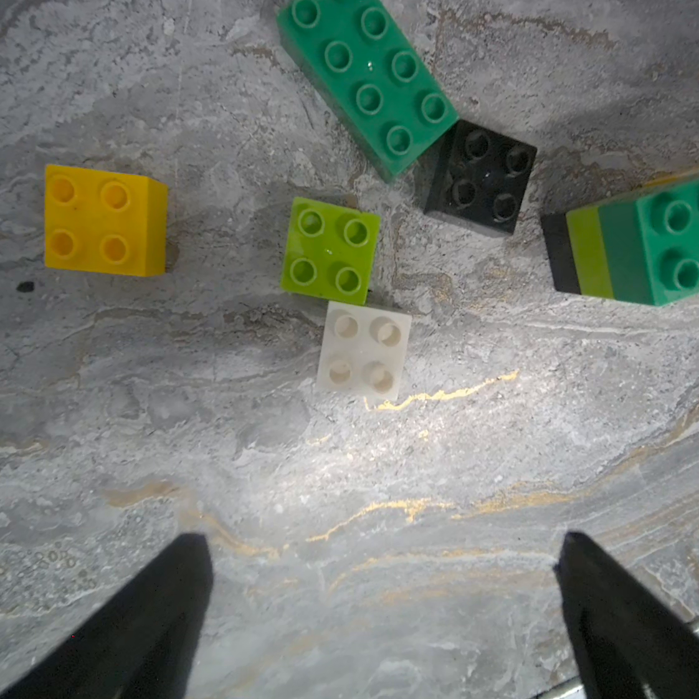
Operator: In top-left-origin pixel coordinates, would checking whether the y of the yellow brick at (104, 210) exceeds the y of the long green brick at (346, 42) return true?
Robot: yes
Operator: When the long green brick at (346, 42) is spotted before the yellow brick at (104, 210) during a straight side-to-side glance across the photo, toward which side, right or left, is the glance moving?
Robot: left
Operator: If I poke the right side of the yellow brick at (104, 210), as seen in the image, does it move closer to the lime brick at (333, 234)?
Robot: no
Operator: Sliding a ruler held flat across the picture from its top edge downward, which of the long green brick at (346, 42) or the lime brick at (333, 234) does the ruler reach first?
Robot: the long green brick
